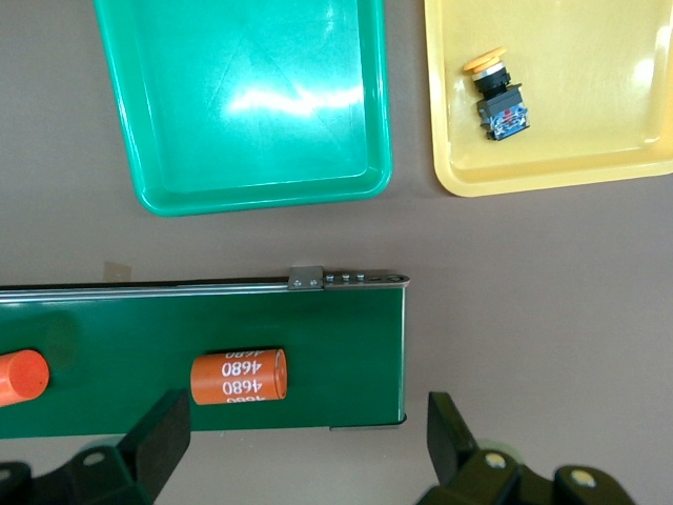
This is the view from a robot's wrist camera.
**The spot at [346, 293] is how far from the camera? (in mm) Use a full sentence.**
The distance from the camera to the spot at [346, 293] is 383 millimeters.

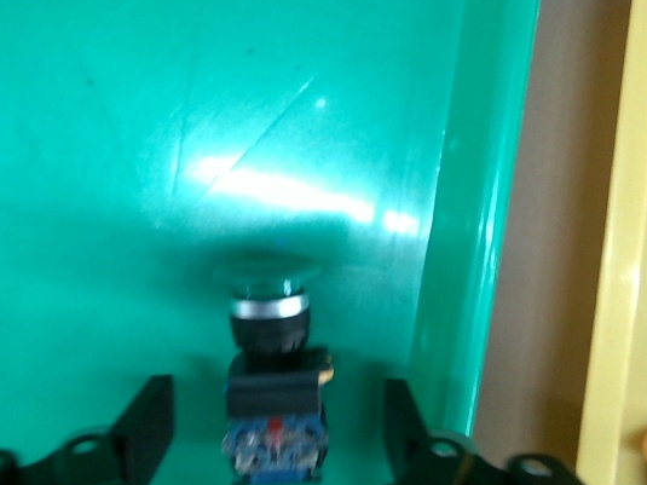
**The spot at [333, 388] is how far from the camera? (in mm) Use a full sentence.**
The distance from the camera to the spot at [333, 388] is 196 millimeters.

